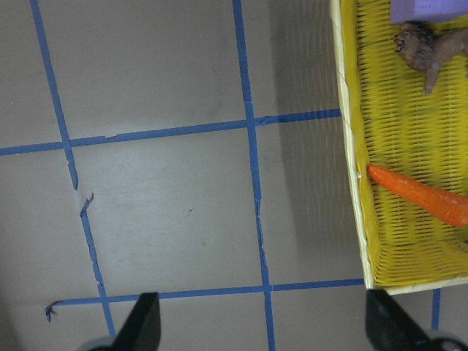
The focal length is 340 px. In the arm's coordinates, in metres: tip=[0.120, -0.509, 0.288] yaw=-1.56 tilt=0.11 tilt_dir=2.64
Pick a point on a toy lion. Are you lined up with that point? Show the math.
Toy lion: pixel (425, 51)
Spot straight below the gripper: (258, 177)
Offset right in the picture ≈ 0.177 m
Offset up in the picture ≈ 0.143 m
Picture right, in the arm's axes = (cos(yaw), sin(yaw)) = (cos(-1.56), sin(-1.56)) = (0.011, -1.000)
Picture up, in the arm's axes = (-sin(yaw), cos(yaw)) = (1.000, 0.011)
Move = offset right × picture right + offset up × picture up = 0.177 × (0.011, -1.000) + 0.143 × (1.000, 0.011) = (0.145, -0.175) m
Target = tip + move = (0.120, -0.509) + (0.145, -0.175) = (0.265, -0.684) m
Distance to move = √(0.145² + (-0.175)²) = 0.227 m
Lined up (within 0.02 m)? 0.227 ≥ 0.02, so no
